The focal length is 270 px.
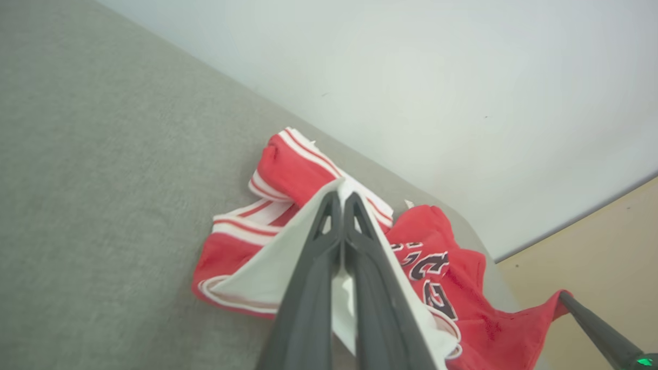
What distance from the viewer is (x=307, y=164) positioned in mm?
240

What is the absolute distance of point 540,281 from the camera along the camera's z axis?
1.037 metres

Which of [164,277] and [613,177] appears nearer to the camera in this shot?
[164,277]

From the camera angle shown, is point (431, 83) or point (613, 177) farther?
point (613, 177)

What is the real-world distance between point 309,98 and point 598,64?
2.407 ft

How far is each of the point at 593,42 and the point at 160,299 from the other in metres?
0.931

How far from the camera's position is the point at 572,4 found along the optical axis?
51.5 cm

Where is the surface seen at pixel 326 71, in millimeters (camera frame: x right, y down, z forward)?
(-4, -235, 537)

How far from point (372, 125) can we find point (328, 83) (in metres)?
0.154

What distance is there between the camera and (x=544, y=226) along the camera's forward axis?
1150mm

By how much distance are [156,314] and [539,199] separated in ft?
4.119

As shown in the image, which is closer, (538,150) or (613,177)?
(538,150)

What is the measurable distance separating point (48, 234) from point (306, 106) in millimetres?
512

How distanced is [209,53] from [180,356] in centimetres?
50.3

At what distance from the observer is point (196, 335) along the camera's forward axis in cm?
13.5

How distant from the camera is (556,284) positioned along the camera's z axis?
1.013 m

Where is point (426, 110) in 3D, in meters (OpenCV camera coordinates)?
(0.241, -0.184, 0.640)

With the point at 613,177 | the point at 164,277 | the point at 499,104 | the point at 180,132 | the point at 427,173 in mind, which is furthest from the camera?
the point at 613,177

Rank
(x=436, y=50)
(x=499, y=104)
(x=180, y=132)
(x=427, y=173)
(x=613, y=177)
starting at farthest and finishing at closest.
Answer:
(x=613, y=177) > (x=427, y=173) > (x=499, y=104) > (x=436, y=50) > (x=180, y=132)

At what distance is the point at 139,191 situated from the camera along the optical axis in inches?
6.24

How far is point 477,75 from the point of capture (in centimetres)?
59.9

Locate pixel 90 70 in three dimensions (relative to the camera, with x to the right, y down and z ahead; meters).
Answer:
(-0.178, -0.086, 0.188)

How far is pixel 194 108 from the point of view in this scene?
0.239 meters
